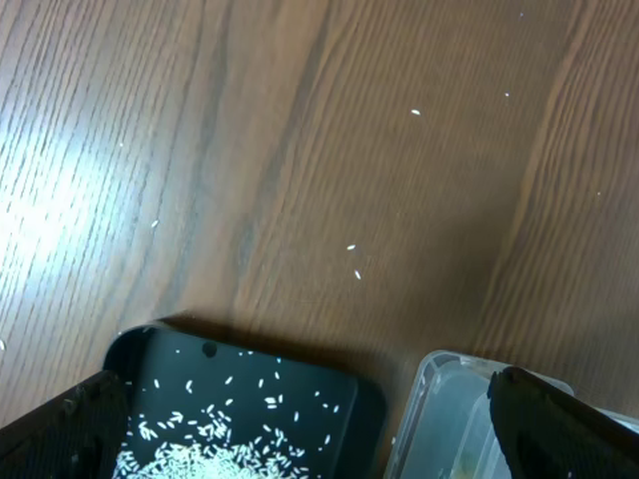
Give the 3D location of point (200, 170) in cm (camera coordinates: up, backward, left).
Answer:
(4.9, -30.4, 8.5)

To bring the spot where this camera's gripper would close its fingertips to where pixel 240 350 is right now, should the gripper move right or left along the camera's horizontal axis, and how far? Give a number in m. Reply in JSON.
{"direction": "left", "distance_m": 0.054}

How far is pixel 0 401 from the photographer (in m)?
0.285

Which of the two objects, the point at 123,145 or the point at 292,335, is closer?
the point at 123,145

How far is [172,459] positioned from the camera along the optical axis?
0.307 meters

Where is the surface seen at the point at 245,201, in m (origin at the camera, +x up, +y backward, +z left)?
(0.027, -0.312, 0.054)

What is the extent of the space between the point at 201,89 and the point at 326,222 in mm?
130

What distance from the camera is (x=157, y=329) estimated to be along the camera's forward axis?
300 millimetres

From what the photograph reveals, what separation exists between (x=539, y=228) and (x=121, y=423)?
1.157 feet

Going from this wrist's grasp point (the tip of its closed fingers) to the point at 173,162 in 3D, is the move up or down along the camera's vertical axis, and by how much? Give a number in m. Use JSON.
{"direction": "up", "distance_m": 0.088}

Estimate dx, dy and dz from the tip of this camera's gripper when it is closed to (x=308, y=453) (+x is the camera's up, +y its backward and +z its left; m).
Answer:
(-0.129, -0.232, 0.005)

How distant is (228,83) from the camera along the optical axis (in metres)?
0.305

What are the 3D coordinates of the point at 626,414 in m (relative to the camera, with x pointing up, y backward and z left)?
(-0.155, -0.388, -0.271)

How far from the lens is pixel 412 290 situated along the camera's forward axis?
0.341 meters

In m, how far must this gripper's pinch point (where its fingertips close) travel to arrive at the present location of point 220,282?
0.226

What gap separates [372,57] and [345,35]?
0.084ft

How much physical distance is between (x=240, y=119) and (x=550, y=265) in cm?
27.7

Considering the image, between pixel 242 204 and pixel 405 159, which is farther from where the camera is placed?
pixel 405 159

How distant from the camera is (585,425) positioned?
6.8cm

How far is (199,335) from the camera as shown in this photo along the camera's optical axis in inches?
12.02

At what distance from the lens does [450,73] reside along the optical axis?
0.338 metres

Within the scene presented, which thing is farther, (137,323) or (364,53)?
(364,53)

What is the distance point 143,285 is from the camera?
300 mm

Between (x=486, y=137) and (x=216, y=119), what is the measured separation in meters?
0.210

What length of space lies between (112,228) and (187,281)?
2.47 inches
